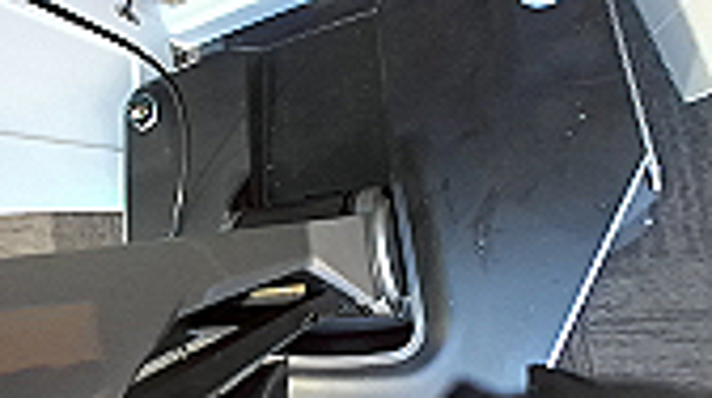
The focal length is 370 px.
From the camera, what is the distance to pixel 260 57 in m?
0.536

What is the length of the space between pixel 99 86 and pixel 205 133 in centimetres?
26.1

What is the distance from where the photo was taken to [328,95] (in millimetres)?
495

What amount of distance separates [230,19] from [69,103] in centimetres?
35.5

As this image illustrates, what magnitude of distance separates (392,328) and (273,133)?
0.983 ft

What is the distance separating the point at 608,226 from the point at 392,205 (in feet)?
0.651

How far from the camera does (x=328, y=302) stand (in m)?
0.276

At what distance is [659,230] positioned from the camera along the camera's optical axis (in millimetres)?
564

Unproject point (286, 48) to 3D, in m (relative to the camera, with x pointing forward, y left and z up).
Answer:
(0.541, 0.088, 0.226)

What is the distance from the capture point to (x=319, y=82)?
505 mm

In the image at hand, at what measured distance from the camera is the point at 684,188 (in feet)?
1.821

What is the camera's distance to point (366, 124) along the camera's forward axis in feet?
1.524

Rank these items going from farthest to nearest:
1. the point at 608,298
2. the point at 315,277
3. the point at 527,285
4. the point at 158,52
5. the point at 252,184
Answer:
1. the point at 158,52
2. the point at 608,298
3. the point at 252,184
4. the point at 527,285
5. the point at 315,277

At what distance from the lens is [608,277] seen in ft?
1.927

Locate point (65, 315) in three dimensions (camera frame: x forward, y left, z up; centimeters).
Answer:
(10.7, 8.2, -3.3)

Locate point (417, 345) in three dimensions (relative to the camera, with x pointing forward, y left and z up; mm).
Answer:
(363, -70, -141)

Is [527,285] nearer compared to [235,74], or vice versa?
[527,285]

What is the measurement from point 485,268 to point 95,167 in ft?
1.971

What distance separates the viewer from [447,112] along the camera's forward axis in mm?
402

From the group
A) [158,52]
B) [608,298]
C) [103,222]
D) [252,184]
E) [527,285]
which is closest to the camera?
[527,285]

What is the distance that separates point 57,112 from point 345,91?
0.441 meters

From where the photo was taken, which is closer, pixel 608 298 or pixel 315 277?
pixel 315 277

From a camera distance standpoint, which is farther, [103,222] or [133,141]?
[103,222]
